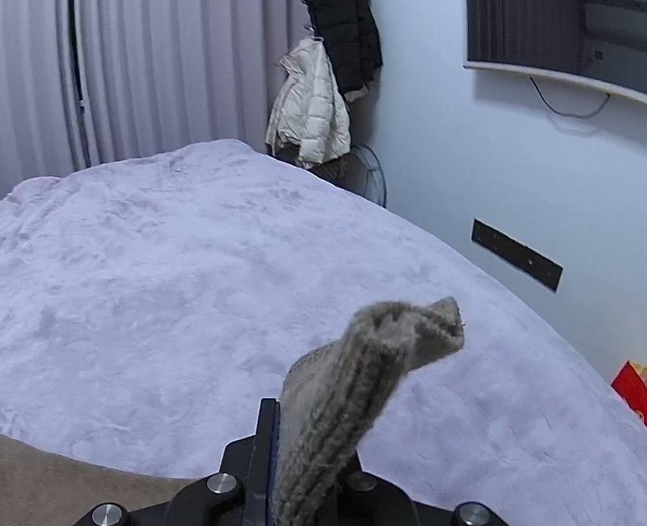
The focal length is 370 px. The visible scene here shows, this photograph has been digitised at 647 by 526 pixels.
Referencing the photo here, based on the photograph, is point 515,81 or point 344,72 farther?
point 344,72

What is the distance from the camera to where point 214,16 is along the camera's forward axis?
1461mm

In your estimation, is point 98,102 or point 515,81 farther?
point 98,102

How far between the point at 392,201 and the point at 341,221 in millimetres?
1298

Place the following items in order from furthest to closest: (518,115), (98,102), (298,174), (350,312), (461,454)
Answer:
(98,102), (518,115), (298,174), (350,312), (461,454)

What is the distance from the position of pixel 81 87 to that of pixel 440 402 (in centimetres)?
185.9

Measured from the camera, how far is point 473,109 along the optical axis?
1211mm

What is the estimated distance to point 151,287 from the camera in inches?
17.26

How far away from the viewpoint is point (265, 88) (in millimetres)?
1775

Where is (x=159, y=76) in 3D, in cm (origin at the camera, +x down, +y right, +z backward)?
(-91.3, -73.4, -148.0)

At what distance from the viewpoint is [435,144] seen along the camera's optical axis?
1.448m

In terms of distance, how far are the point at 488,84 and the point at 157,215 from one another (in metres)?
1.138

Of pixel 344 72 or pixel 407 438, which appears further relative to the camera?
pixel 344 72

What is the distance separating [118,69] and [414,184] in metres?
1.463

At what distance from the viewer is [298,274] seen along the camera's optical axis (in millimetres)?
458

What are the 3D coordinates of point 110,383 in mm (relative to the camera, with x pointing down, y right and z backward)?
(113, -208, -307)

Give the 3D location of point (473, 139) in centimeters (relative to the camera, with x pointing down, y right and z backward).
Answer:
(-46.9, 55.9, -125.0)

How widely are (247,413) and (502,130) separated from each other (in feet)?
4.025

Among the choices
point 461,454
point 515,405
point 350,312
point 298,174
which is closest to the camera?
point 461,454

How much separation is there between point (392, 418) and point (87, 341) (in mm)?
335

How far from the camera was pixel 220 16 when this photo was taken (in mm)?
1475

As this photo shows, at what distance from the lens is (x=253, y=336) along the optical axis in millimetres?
367

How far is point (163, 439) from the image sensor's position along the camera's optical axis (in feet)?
0.842
